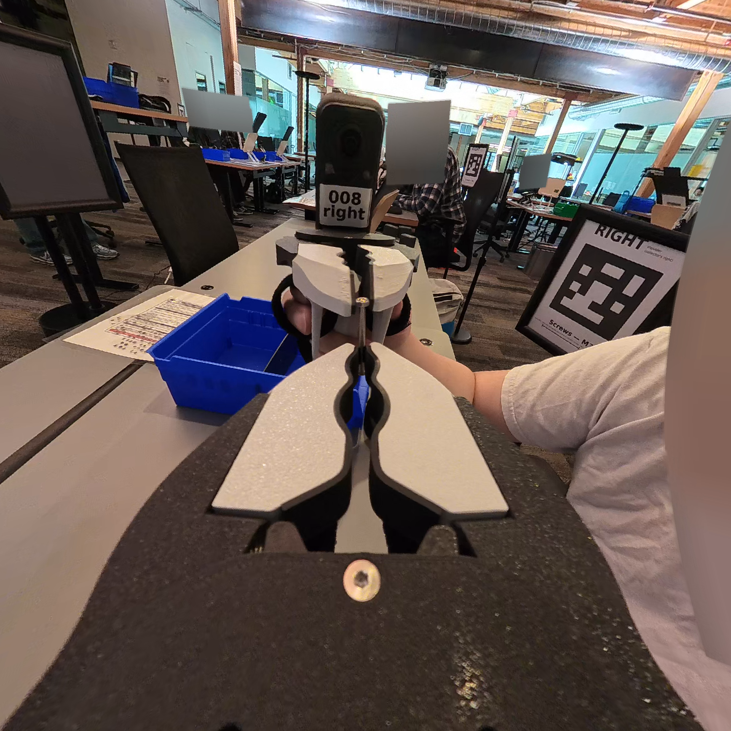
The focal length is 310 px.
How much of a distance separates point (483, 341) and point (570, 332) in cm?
171.5

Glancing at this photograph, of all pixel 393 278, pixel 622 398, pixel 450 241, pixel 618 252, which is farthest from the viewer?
pixel 450 241

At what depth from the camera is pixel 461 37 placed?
438.1 centimetres

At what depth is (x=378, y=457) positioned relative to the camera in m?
0.075

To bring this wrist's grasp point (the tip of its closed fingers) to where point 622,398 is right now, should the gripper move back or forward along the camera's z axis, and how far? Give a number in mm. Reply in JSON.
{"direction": "forward", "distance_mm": 162}

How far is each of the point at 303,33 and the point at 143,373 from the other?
254.50 inches

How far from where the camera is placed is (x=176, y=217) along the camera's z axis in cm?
110.2

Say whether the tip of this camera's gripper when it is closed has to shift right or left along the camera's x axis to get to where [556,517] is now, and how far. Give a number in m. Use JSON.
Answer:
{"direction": "right", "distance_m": 0.040}

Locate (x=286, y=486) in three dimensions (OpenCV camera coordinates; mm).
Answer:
(-17, 27, 68)

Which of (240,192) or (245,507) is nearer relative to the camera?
(245,507)

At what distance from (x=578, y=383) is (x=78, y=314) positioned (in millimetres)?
2324

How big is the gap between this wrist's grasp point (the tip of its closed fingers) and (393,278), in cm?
3.6

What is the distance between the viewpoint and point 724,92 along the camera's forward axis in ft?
15.120

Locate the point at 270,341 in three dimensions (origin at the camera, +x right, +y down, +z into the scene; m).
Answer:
(-0.187, -0.047, 0.602)

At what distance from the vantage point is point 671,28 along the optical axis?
3.887 metres

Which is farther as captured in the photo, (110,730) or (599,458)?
(599,458)

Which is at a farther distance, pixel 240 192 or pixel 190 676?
pixel 240 192

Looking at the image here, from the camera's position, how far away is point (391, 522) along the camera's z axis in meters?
0.075

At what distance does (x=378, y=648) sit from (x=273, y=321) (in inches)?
22.85

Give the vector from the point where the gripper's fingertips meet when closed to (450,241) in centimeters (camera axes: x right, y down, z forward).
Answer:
(58.5, -84.6, 196.3)

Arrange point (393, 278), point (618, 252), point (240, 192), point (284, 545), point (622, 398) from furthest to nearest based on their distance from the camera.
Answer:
point (240, 192) > point (618, 252) > point (622, 398) > point (393, 278) > point (284, 545)

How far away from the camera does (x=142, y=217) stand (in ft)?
12.442

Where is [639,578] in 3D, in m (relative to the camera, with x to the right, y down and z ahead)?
(0.249, 0.194, 0.279)

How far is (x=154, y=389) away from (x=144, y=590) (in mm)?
523

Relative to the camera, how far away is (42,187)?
659 mm

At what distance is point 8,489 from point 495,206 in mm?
4948

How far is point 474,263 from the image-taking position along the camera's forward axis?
4139mm
